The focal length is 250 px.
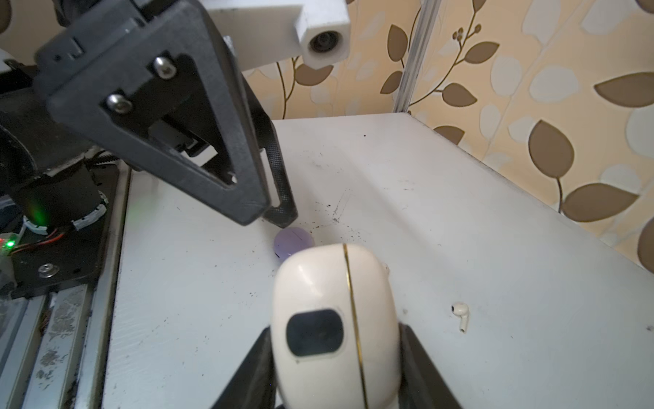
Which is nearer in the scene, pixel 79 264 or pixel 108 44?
pixel 108 44

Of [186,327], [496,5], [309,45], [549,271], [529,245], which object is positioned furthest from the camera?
[496,5]

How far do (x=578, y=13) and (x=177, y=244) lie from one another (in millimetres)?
749

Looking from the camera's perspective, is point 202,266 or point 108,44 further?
point 202,266

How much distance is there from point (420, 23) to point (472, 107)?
0.919 ft

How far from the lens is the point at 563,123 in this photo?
46.9 centimetres

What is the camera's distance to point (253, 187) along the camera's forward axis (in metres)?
0.10

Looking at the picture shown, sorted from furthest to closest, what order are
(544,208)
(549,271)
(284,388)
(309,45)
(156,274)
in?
(544,208), (549,271), (156,274), (309,45), (284,388)

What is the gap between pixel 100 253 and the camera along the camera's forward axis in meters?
0.28

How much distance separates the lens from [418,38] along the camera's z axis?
704 mm

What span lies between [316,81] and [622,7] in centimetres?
58.4

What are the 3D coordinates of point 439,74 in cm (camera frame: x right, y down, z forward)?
(32.4, -35.2, 69.1)

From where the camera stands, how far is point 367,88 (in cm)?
74.6

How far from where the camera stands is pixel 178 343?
0.23 meters

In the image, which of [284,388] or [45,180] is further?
[45,180]

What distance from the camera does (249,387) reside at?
0.219ft

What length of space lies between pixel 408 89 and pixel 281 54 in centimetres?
73.4

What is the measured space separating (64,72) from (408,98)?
83.9 cm

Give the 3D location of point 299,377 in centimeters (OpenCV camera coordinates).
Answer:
(-0.8, 5.1, 7.8)

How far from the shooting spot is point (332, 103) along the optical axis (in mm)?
723

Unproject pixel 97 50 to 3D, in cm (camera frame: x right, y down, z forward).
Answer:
(-9.1, -5.7, 10.0)

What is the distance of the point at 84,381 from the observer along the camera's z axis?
8.07 inches

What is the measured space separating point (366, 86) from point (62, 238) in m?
0.72
